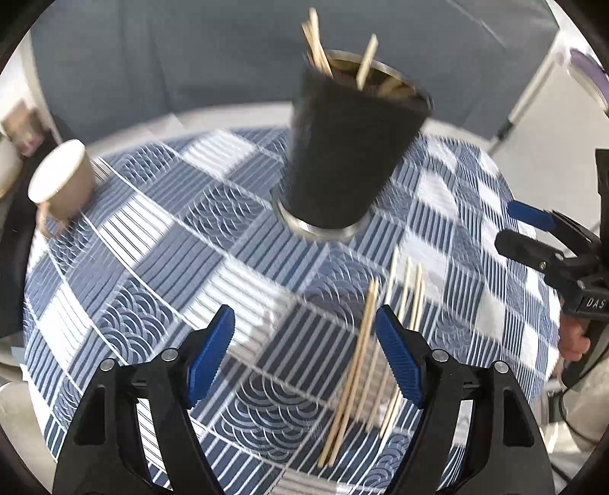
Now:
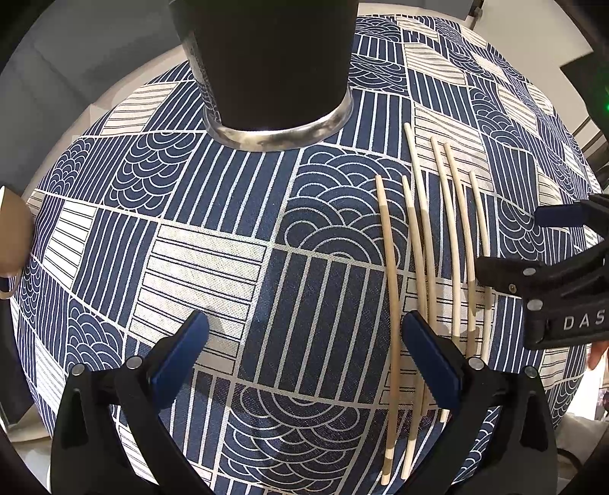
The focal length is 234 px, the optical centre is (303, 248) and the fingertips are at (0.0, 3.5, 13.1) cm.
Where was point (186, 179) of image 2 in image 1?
[248, 233]
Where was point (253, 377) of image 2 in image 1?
[262, 366]
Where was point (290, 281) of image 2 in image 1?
[301, 321]
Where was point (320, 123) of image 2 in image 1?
[342, 230]
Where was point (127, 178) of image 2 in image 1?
[203, 209]
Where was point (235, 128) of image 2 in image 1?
[291, 215]
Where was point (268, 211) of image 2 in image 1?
[297, 276]
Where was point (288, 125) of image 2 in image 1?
[325, 227]
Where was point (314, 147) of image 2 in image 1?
[334, 244]
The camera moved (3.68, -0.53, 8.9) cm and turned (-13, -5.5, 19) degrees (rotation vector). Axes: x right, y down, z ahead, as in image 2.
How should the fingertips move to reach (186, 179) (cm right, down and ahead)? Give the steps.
Match in image 1: (248, 233)
Lens distortion: too large to triangulate
Depth by eye ≈ 13.6 cm
Right of the camera ≈ -7.7 cm
Down from the camera ≈ -4.6 cm
Offset = (right, down, depth) - fingertips = (-7.7, -4.6, 13.6) - (0.0, 3.5, 13.1) = (-7.7, -8.1, 0.5) cm
Would the fingertips close on that exact spot? no
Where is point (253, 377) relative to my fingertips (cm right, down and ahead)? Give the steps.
Match in image 1: (262, 366)
Lens distortion: large, but it has little effect on this depth
Without the rotation = (262, 366) rotated by (13, 5.5, -19) degrees = (316, 308)
Disparity in y = 308 - 377 = -69 px
Pixels from centre = 308 - 248 = 60 px
Depth = (focal length · move down - pixels from centre · move ahead) / disparity = (234 · (-0.53) - 60 · 8.9) / (-69) = (-124.02 - 534) / (-69) = -658.02 / (-69) = 9.5 cm
Right of the camera ≈ -2.3 cm
Down from the camera ≈ 6.0 cm
Offset = (right, down, depth) - fingertips = (-2.3, 6.0, 9.5) - (0.0, 3.5, 13.1) = (-2.3, 2.5, -3.6) cm
Would the fingertips close on that exact spot? maybe
